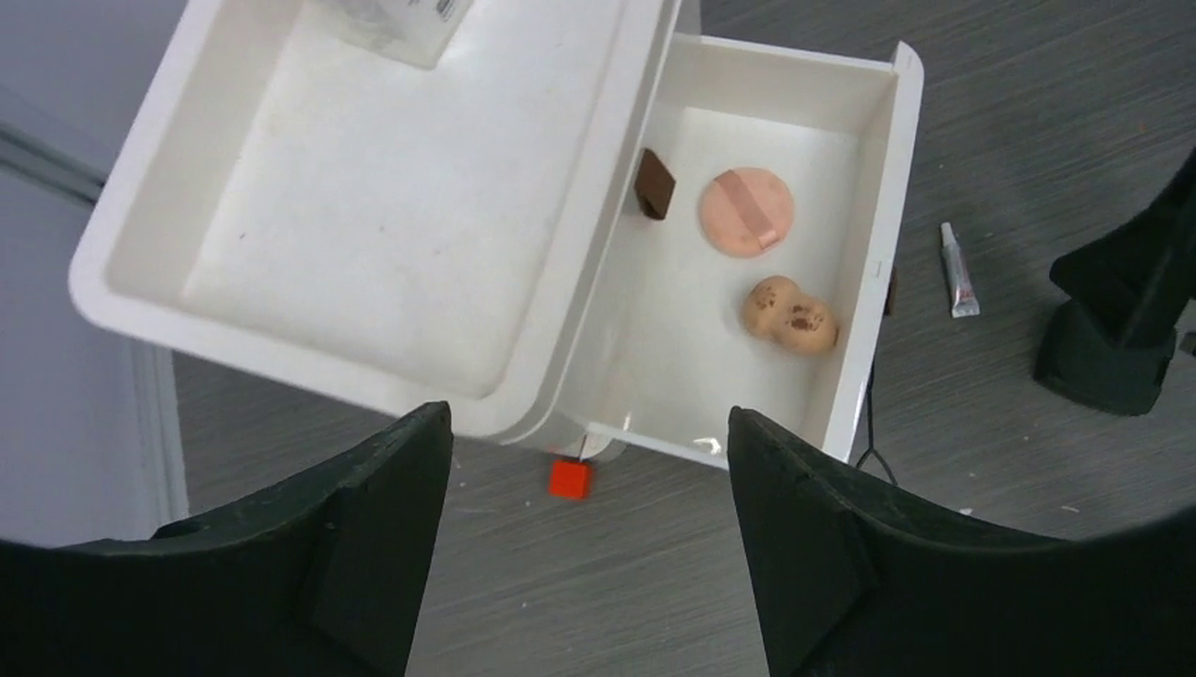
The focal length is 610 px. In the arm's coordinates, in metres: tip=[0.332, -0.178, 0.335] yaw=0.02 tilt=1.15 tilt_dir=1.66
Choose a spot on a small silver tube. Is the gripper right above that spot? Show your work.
Small silver tube: pixel (965, 306)
Going straight down, the gripper lands at: (666, 480)
Error right in the image ~ 0.219 m
Error up in the image ~ 0.119 m
Image right, in the arm's axes = (cos(yaw), sin(yaw)) = (cos(0.02), sin(0.02)) = (1.000, 0.020)
Image up, in the arm's axes = (-sin(yaw), cos(yaw)) = (-0.020, 1.000)
Move = error right * image right + error up * image up = 0.219 * (1.000, 0.020) + 0.119 * (-0.020, 1.000) = (0.217, 0.123) m
Target = tip + move = (0.332, -0.178) + (0.217, 0.123) = (0.549, -0.055) m
Length of the move = sqrt(0.217**2 + 0.123**2) = 0.249 m
Lined up (within 0.02 m)? 0.249 >= 0.02, so no
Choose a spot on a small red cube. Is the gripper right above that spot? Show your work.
Small red cube: pixel (570, 476)
Going straight down, the gripper lands at: (666, 480)
Error right in the image ~ -0.068 m
Error up in the image ~ 0.002 m
Image right, in the arm's axes = (cos(yaw), sin(yaw)) = (cos(0.02), sin(0.02)) = (1.000, 0.020)
Image up, in the arm's axes = (-sin(yaw), cos(yaw)) = (-0.020, 1.000)
Move = error right * image right + error up * image up = -0.068 * (1.000, 0.020) + 0.002 * (-0.020, 1.000) = (-0.068, 0.001) m
Target = tip + move = (0.332, -0.178) + (-0.068, 0.001) = (0.264, -0.177) m
Length of the move = sqrt((-0.068)**2 + 0.001**2) = 0.068 m
Lined up (within 0.02 m)? 0.068 >= 0.02, so no
